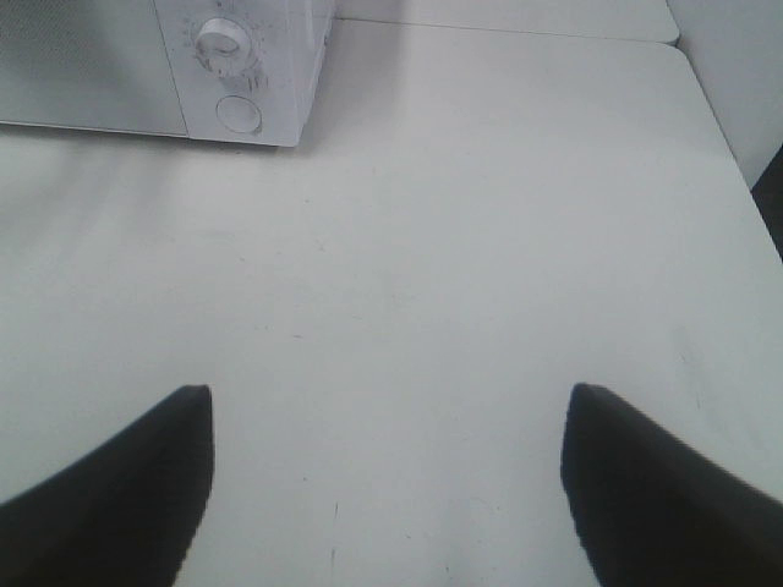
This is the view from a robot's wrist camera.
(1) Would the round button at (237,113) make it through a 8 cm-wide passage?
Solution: yep
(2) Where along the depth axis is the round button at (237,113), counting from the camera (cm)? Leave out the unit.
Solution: 49.3
